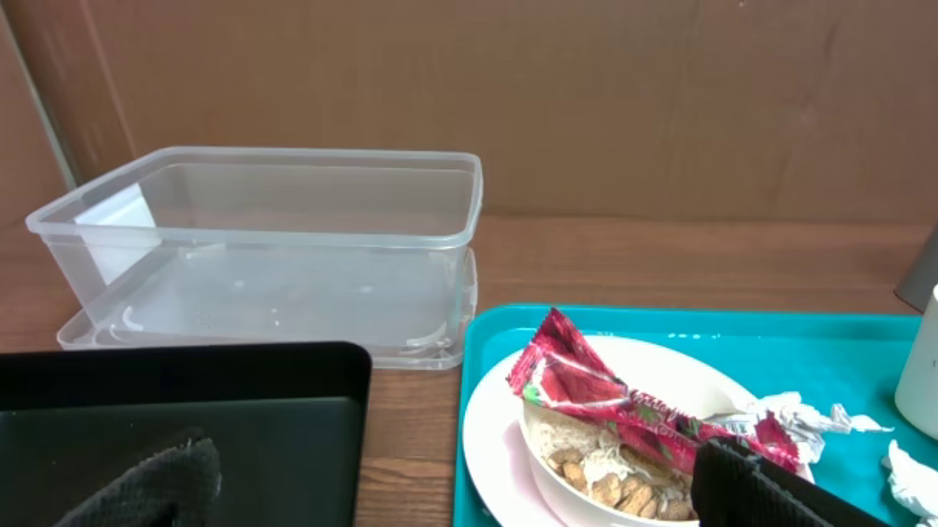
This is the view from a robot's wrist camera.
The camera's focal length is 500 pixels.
### tcp to the black tray located at 63,409 along the approach axis, how far
Use cm.
Roughly 18.7 cm.

### Is the teal tray located at 830,356 still farther away than 30 cm along the line the tool tip is pointing? Write 1 for yes and 0 for no.
0

### how much further does the gripper need to advance to be level with the bowl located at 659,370
Use cm.
Roughly 20.7 cm.

### How far left or right of the fingertips is the black tray located at 63,409 in cm?
26.3 cm to the left.

### I'm aiming for the teal tray located at 830,356: left or right from here?
Right.

### gripper to the bowl: go left or go right?
Right.

